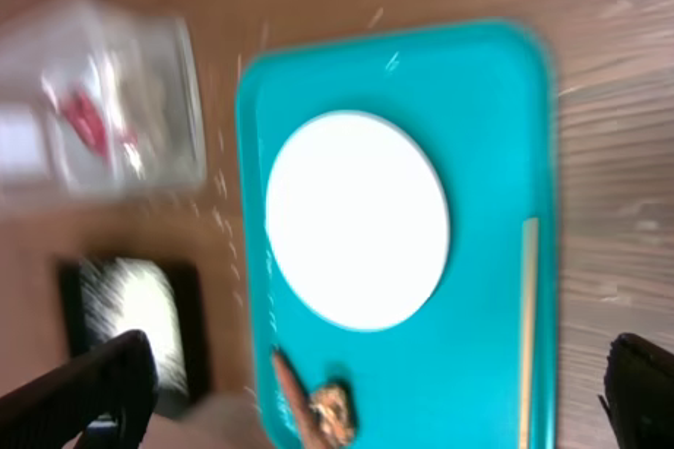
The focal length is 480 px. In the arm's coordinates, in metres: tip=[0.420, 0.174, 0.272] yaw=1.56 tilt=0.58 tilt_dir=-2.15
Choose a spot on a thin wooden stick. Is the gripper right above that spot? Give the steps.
Thin wooden stick: pixel (531, 227)
Going straight down, the gripper lands at: (570, 190)
Error right in the picture ≈ -0.025 m
Error up in the picture ≈ -0.029 m
Picture right, in the arm's axes = (cos(yaw), sin(yaw)) = (cos(1.56), sin(1.56)) = (0.011, 1.000)
Picture up, in the arm's axes = (-sin(yaw), cos(yaw)) = (-1.000, 0.011)
Move = error right × picture right + error up × picture up = -0.025 × (0.011, 1.000) + (-0.029) × (-1.000, 0.011) = (0.029, -0.025) m
New position = tip + move = (0.420, 0.174) + (0.029, -0.025) = (0.449, 0.149) m
Length of the move = √(0.029² + (-0.025)²) = 0.038 m
Lined up (within 0.02 m)? 0.038 ≥ 0.02, so no
